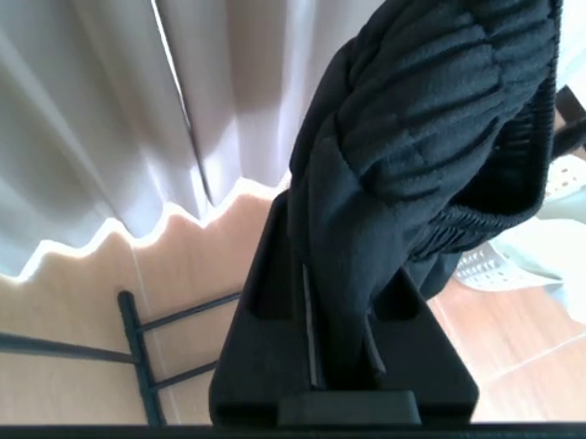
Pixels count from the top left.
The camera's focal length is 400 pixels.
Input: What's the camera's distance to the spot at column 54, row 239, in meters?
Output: 1.134 meters, roughly.
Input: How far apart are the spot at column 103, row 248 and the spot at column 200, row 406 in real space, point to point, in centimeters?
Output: Roughly 57.3 centimeters in a straight line.
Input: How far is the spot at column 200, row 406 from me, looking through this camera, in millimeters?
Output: Depth: 1094 millimeters.
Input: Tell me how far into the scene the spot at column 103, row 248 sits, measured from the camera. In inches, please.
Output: It's about 49.3 inches away.
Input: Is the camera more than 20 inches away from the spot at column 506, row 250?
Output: Yes.
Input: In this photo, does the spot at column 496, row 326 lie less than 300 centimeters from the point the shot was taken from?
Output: Yes.
